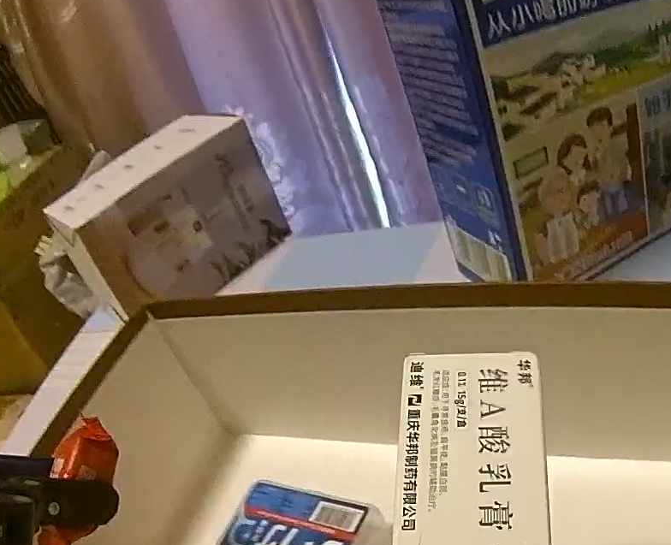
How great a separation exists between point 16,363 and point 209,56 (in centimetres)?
81.9

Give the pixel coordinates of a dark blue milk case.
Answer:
[557,74]

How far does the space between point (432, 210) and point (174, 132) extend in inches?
38.77

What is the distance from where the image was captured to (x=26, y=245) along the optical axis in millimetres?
1146

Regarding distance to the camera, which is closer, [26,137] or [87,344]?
[87,344]

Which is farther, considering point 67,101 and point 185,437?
point 67,101

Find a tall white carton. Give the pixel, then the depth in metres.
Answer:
(476,543), 0.124 metres

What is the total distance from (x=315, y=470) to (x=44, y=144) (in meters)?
1.257

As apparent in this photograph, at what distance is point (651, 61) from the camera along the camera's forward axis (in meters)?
0.370

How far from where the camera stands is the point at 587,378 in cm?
27.2

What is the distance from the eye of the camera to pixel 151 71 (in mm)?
1565

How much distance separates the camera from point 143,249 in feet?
1.781

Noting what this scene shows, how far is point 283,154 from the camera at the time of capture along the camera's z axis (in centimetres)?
158.2

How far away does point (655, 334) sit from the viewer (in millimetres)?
242

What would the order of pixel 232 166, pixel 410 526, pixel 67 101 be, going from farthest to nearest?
pixel 67 101
pixel 232 166
pixel 410 526

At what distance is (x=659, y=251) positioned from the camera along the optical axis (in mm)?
431

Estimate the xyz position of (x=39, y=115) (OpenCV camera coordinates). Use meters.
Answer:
(-0.909, -0.514, 1.780)

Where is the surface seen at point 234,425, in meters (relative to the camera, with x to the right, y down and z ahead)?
(-0.070, 0.100, 0.424)

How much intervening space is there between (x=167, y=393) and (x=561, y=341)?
0.796 ft
